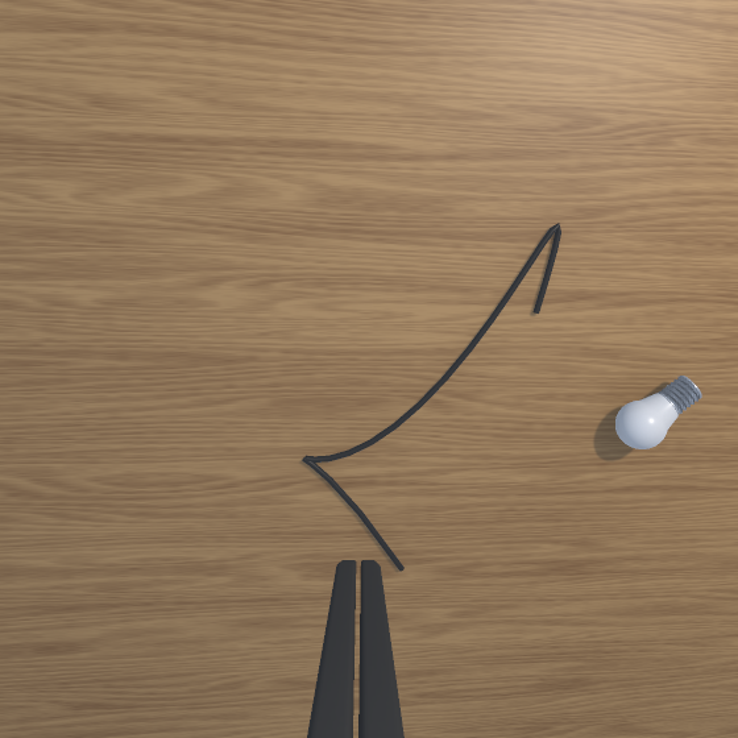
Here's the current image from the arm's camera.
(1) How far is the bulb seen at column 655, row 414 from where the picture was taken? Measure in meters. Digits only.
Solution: 0.363
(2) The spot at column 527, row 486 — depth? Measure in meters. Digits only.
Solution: 0.390
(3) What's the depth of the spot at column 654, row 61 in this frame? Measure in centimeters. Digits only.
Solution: 34.3
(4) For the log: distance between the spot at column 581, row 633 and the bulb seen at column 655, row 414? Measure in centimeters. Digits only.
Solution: 15.2
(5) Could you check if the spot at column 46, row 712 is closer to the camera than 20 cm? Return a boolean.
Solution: False
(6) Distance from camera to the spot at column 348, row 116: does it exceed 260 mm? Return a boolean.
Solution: True
